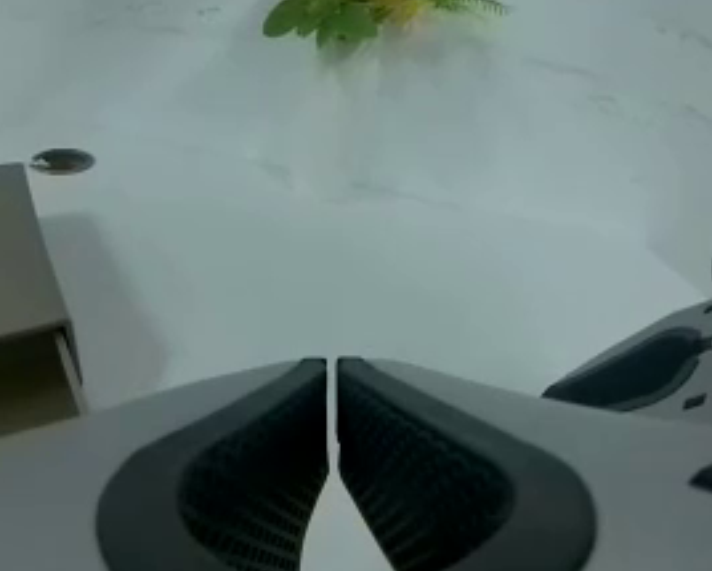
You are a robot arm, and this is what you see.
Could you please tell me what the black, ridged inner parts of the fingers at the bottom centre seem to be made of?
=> Rubber or soft plastic
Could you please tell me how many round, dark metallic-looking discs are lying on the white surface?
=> There is one.
Distance of the small dark disc at (62, 163) from the lens, in mm? A rough figure will do. Just the number.
=> 339
Out of the spot at (314, 33) and the spot at (694, 57), which one is the farther away?
=> spot at (694, 57)
how far is it the small dark disc at (62, 163) to the spot at (25, 152)
[mm] A rough figure will do. Just the number.
=> 51
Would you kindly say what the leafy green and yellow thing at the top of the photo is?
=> It appears to be a plant or floral arrangement, with green leaves and some yellow parts.
